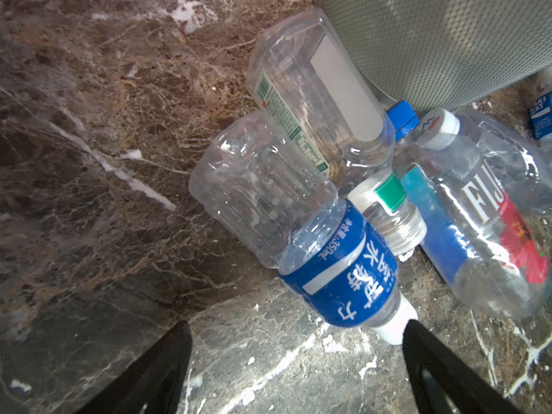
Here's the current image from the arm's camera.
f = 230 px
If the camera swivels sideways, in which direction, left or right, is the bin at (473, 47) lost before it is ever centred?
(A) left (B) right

(A) left

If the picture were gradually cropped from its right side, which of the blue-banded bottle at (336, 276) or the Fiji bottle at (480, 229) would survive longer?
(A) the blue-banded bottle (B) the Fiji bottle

(A) the blue-banded bottle

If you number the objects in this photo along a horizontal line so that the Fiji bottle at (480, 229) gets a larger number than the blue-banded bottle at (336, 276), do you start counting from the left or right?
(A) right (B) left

(B) left

